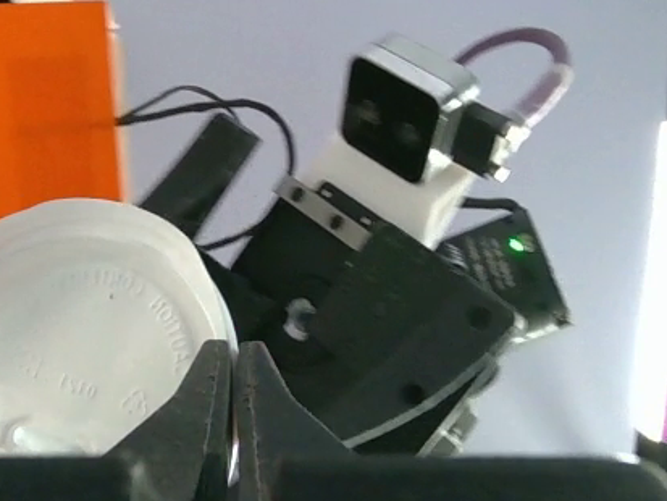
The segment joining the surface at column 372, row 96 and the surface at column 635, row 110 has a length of 0.82 meters.
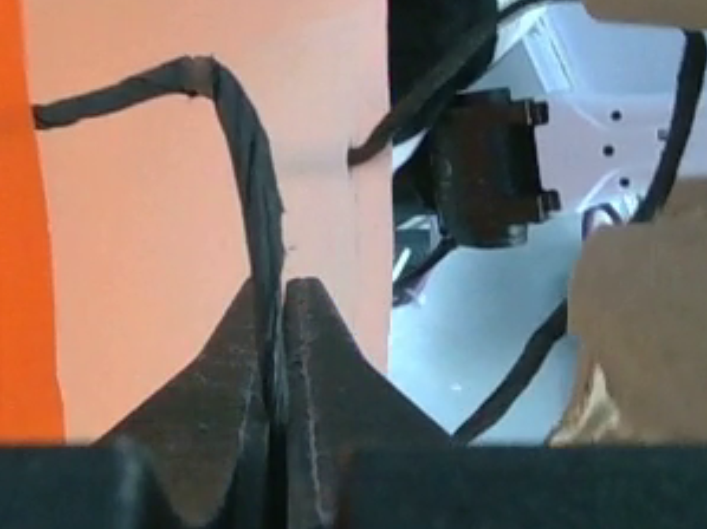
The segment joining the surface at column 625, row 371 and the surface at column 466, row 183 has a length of 0.39 meters.
